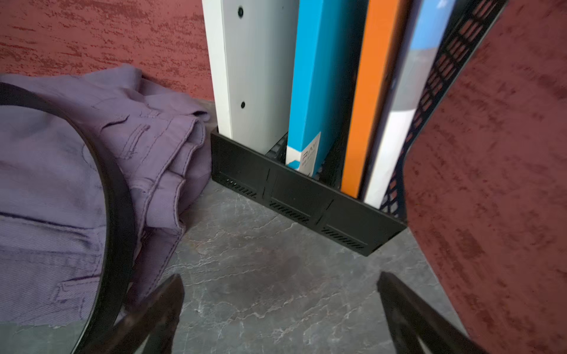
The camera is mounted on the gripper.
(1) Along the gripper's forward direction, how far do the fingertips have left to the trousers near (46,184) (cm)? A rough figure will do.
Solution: 10
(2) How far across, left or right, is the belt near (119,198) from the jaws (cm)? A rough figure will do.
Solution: left by 15
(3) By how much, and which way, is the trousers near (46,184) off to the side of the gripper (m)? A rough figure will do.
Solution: left by 0.22
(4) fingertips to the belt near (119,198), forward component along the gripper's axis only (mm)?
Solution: 94
